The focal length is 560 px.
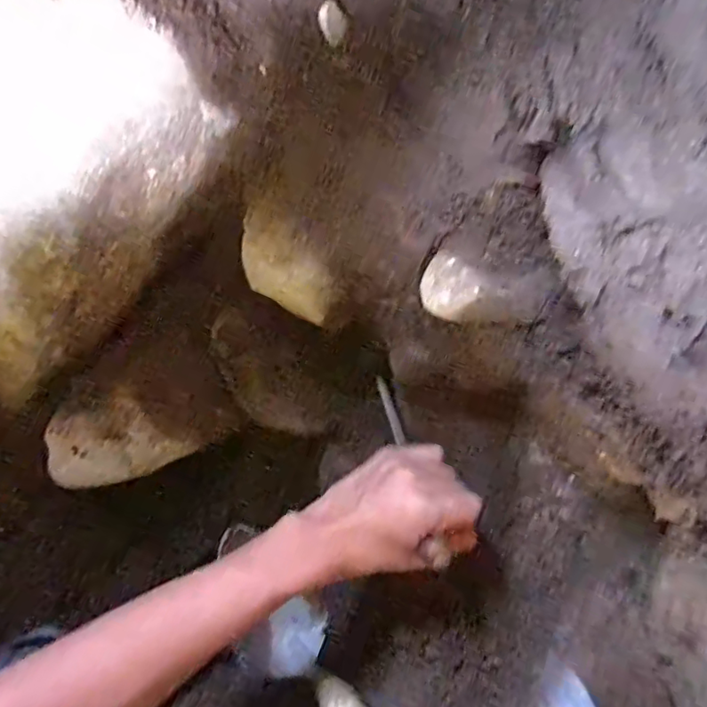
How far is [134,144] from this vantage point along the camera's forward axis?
377 millimetres

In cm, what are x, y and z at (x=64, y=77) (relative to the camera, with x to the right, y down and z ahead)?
(-18.6, -17.6, 35.1)

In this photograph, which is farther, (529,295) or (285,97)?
(285,97)

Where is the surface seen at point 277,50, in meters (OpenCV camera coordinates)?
(-0.062, -0.245, 0.446)

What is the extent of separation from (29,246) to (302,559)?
286 mm

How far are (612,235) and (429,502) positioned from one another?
0.663 feet

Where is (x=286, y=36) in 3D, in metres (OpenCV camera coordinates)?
(-0.055, -0.257, 0.448)

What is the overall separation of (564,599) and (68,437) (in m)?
0.412

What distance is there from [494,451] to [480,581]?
109mm

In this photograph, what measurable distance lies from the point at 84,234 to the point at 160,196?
0.210 ft

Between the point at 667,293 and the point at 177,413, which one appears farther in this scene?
the point at 177,413

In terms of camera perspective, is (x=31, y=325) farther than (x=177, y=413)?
No

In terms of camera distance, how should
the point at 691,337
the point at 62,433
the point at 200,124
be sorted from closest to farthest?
the point at 691,337 → the point at 200,124 → the point at 62,433

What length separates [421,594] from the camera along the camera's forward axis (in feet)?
1.647

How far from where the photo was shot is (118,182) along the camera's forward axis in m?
0.387

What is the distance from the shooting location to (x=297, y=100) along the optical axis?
0.439m

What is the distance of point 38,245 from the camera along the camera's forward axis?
1.261 feet

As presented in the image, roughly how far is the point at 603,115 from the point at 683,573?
27.6 cm

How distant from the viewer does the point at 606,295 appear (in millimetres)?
275

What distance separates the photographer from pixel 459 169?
405 millimetres

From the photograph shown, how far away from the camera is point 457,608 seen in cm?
48.3

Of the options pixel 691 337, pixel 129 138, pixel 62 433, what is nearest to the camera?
pixel 691 337

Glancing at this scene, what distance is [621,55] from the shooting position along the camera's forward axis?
0.752 ft
